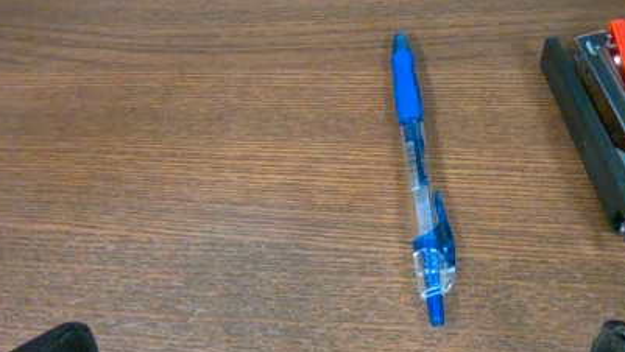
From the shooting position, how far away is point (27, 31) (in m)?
0.324

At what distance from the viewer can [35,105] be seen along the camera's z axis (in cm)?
29.0

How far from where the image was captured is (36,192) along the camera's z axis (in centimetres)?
25.9

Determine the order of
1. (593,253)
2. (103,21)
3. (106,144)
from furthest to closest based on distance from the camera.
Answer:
(103,21) > (106,144) > (593,253)

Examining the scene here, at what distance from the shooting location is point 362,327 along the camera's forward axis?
19.2 centimetres

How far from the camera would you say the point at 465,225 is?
0.203 m

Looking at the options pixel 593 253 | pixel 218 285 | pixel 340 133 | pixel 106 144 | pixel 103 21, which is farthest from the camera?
pixel 103 21

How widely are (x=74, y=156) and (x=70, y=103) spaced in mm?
37

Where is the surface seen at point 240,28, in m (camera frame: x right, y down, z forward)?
(-0.040, -0.083, 0.287)

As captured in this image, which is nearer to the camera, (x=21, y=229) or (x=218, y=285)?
(x=218, y=285)

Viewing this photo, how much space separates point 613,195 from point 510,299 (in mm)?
55

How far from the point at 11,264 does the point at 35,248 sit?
12 mm

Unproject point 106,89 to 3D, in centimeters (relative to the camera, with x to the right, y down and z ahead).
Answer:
(-11.2, -4.7, 28.5)

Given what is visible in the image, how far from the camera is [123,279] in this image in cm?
22.4

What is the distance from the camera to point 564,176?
0.668 feet

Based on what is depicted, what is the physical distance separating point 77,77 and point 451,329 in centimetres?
24.2

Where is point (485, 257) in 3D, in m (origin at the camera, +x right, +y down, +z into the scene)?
(0.068, 0.032, 0.195)

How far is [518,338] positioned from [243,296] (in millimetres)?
107

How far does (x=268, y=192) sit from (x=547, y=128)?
0.128 metres

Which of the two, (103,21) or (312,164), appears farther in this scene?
(103,21)

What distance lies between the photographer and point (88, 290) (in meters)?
0.225

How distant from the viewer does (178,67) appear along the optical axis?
0.282m
